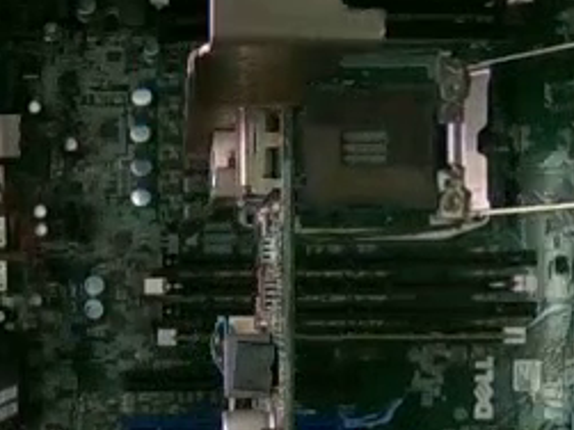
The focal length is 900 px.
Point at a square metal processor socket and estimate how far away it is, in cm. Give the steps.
Pixel: (367, 140)
Opposite edges: (369, 90), (369, 206)
Span in pixels = 206 - 90 = 116 px
True span: about 4.8 cm
Depth = focal length * true span / span in pixels = 900 * 4.8 / 116 = 37.2 cm
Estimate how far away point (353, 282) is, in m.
0.374
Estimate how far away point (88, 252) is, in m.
0.377
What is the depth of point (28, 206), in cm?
37.5
